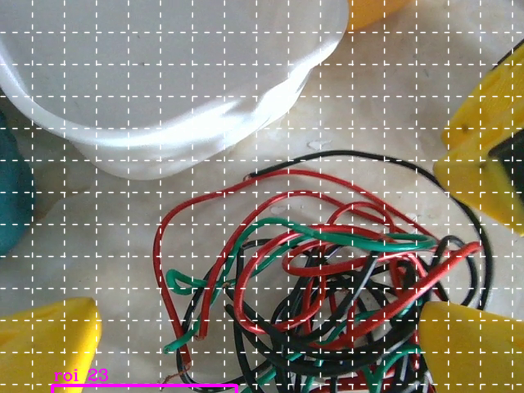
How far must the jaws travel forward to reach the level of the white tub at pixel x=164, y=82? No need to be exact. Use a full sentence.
The remaining forward travel before the fingers are even with the white tub at pixel x=164, y=82 is 145 millimeters.

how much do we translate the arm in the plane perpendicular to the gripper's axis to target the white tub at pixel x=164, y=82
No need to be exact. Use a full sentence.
To line the gripper up with the white tub at pixel x=164, y=82, it should move 60 millimeters left and 49 millimeters up.

